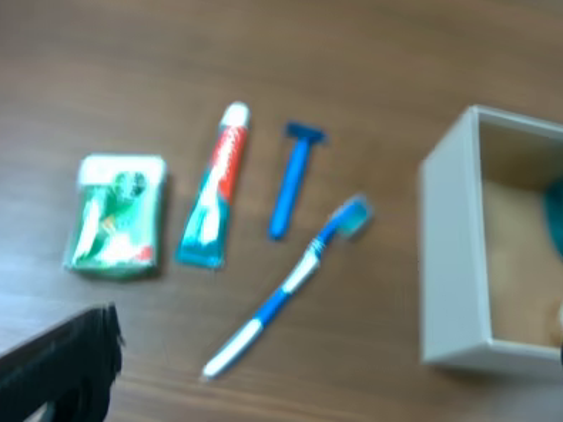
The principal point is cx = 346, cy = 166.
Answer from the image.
### Express the location of the toothpaste tube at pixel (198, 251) relative to the camera as a 3D vector in centimeters, with the axes being x right, y up, z backward.
(-11.4, -6.6, -35.8)

### What translation vector, in centimeters, points from the camera to the green soap pack? Axes: x right, y up, z backward.
(-16.6, -5.6, -32.8)

